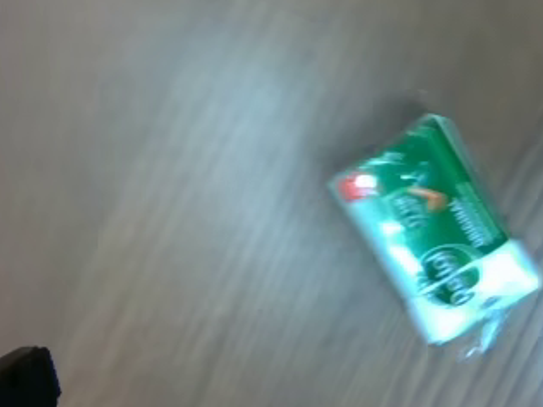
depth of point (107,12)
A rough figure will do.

27 centimetres

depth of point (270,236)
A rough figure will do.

28 centimetres

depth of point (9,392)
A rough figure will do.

9 centimetres

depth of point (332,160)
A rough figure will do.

26 centimetres

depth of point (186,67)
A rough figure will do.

27 centimetres

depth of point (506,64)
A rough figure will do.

24 centimetres

